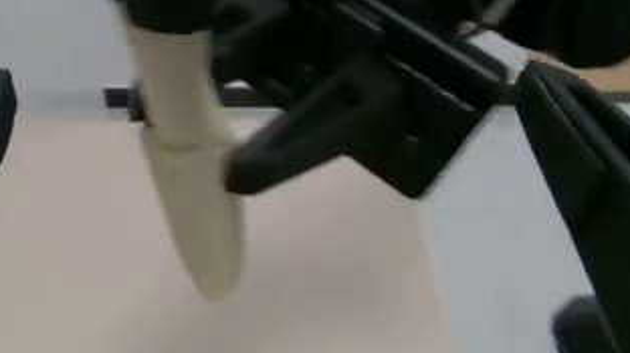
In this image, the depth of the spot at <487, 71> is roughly 21.7 centimetres.
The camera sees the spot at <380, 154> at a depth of 23.3 centimetres.
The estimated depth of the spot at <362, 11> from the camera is 22.2 centimetres.
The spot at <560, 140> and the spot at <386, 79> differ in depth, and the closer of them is the spot at <560, 140>.
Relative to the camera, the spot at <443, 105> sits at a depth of 22.0 centimetres.
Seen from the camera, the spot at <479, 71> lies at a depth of 21.7 centimetres.
